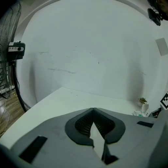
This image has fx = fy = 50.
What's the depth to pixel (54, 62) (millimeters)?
379mm.
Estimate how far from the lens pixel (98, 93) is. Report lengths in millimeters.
386mm.
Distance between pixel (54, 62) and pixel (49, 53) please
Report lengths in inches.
4.2in.
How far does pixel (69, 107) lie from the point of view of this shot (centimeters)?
23.4cm.
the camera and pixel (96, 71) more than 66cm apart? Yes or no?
No.
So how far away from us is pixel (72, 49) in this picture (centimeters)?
33.0cm.
